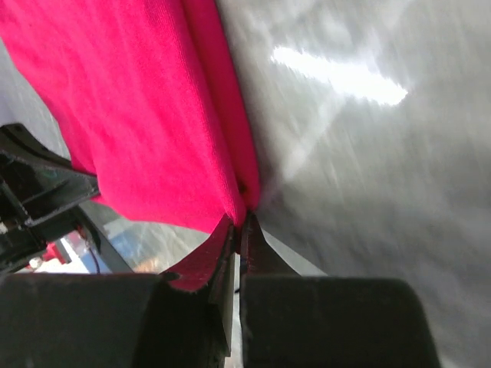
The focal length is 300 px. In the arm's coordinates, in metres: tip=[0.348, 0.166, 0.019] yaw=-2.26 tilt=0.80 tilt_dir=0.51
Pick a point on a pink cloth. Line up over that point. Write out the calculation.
Pink cloth: pixel (133, 76)
Spot straight below the gripper: (250, 213)
Gap right in the image ~ -0.065 m
Gap up in the image ~ 0.059 m
Image right, in the arm's axes = (cos(yaw), sin(yaw)) = (cos(-2.26), sin(-2.26)) = (-0.636, -0.772)
Image up, in the arm's axes = (-sin(yaw), cos(yaw)) = (0.772, -0.636)
Move = gap right * image right + gap up * image up = -0.065 * (-0.636, -0.772) + 0.059 * (0.772, -0.636) = (0.087, 0.013) m
New position = tip + move = (0.348, 0.166) + (0.087, 0.013) = (0.435, 0.179) m
Length of the move = sqrt(0.087**2 + 0.013**2) = 0.088 m
Lined up already (within 0.02 m)? 0.088 >= 0.02, so no
